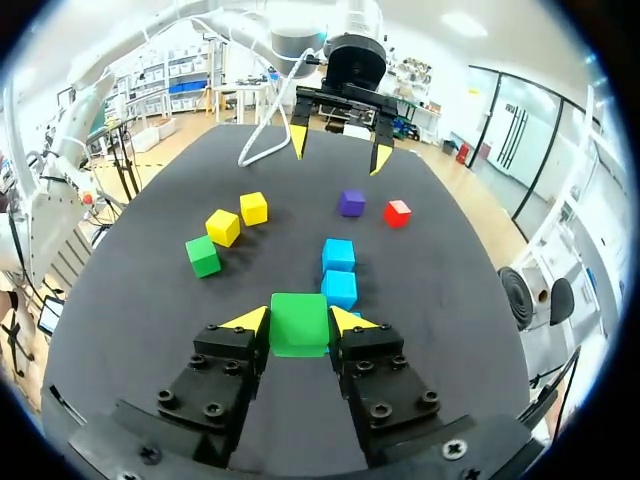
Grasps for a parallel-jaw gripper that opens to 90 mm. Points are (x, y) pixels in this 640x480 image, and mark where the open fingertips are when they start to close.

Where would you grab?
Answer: [[234, 218], [271, 209]]

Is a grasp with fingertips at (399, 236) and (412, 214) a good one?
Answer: No

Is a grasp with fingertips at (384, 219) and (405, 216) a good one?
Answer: Yes

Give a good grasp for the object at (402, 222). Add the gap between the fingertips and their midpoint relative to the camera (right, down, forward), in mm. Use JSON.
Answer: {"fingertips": [[384, 203], [414, 233]], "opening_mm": 77, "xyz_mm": [151, -25, 322]}

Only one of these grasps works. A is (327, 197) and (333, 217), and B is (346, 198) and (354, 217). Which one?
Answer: B

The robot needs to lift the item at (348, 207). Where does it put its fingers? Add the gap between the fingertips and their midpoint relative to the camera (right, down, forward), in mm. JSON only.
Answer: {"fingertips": [[329, 205], [370, 209]], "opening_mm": 67, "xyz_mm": [69, -39, 322]}

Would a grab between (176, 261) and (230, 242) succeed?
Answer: No

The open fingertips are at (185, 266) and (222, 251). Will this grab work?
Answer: Yes

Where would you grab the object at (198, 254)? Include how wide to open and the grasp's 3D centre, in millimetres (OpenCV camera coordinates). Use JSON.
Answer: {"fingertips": [[185, 269], [225, 253]], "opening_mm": 52, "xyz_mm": [-113, 32, 218]}

